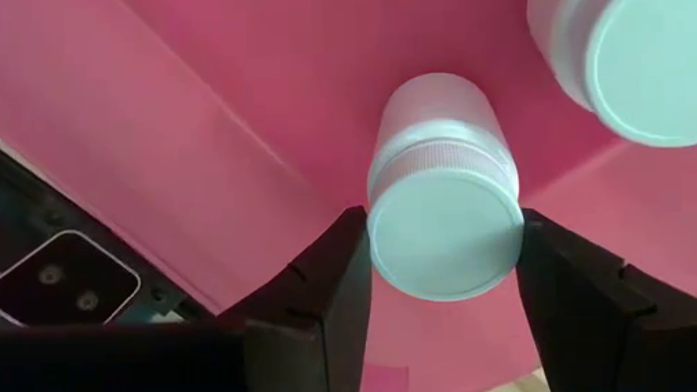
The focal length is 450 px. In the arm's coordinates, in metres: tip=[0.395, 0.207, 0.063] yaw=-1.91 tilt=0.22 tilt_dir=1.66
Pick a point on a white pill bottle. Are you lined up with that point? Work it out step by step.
White pill bottle: at (439, 169)
Spot straight below the gripper: (448, 222)
Error right in the picture ≈ -0.001 m
Error up in the picture ≈ 0.019 m
Picture right, in the arm's axes = (cos(yaw), sin(yaw)) = (cos(-1.91), sin(-1.91)) = (-0.333, -0.943)
Picture up, in the arm's axes = (-sin(yaw), cos(yaw)) = (0.943, -0.333)
Move = error right × picture right + error up × picture up = -0.001 × (-0.333, -0.943) + 0.019 × (0.943, -0.333) = (0.018, -0.005) m
New position = tip + move = (0.395, 0.207) + (0.018, -0.005) = (0.413, 0.202) m
Length of the move = √(0.018² + (-0.005)²) = 0.019 m
Lined up (within 0.02 m)? 0.019 < 0.02, so yes
